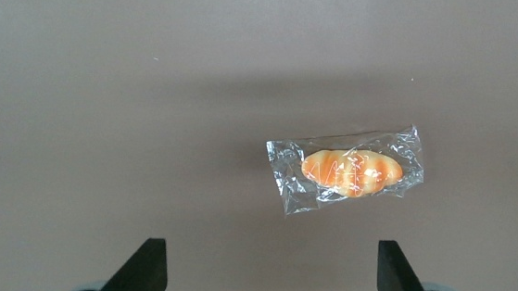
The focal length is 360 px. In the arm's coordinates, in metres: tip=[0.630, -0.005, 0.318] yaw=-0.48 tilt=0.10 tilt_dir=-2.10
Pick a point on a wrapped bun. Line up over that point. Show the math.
Wrapped bun: at (349, 170)
Spot straight below the gripper: (286, 88)
Gap right in the picture ≈ 0.081 m
Gap up in the picture ≈ -0.101 m
Picture right, in the arm's axes = (cos(yaw), sin(yaw)) = (cos(-0.48), sin(-0.48)) = (0.887, -0.462)
Picture up, in the arm's axes = (-sin(yaw), cos(yaw)) = (0.462, 0.887)
Move = gap right · picture right + gap up · picture up = 0.081 · (0.887, -0.462) + (-0.101) · (0.462, 0.887) = (0.025, -0.127) m
Target = tip + move = (0.630, -0.005) + (0.025, -0.127) = (0.655, -0.132) m
Distance to move = √(0.025² + (-0.127)²) = 0.129 m
Lined up to begin with (within 0.02 m)? 0.129 ≥ 0.02, so no
